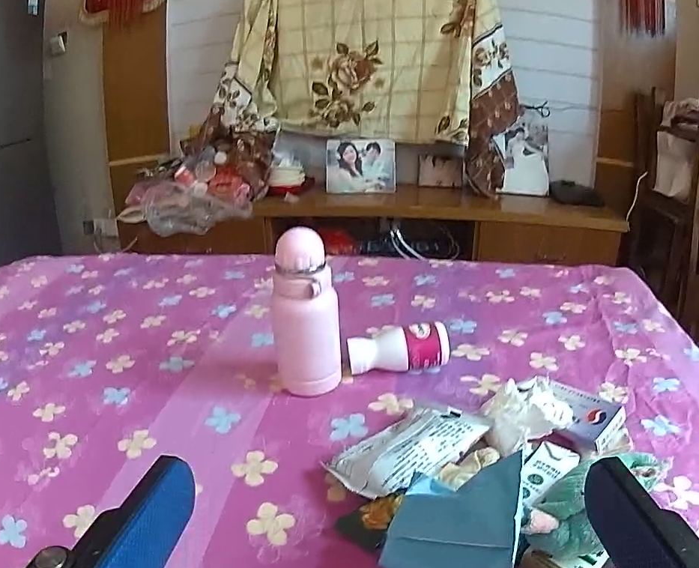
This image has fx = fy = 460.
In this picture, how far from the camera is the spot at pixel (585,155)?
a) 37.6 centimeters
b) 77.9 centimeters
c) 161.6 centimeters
c)

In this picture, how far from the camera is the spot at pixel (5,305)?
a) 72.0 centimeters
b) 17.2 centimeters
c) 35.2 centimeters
a)

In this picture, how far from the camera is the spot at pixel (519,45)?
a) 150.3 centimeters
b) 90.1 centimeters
a)

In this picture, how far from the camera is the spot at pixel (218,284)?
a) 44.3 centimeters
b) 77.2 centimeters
b)

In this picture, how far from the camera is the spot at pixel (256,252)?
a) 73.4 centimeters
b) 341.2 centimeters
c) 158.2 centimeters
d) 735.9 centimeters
c)

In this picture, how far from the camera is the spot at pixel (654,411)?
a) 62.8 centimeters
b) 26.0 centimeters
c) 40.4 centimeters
c)

